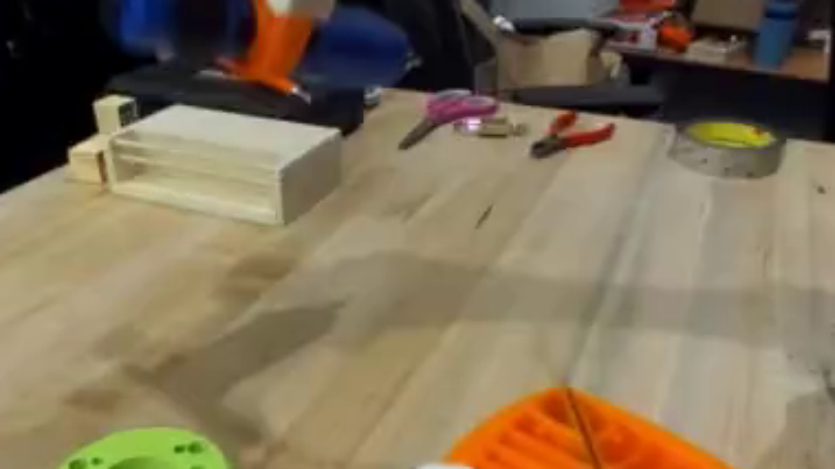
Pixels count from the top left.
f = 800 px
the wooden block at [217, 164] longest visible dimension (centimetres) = 21.3
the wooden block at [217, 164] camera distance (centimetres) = 69.7
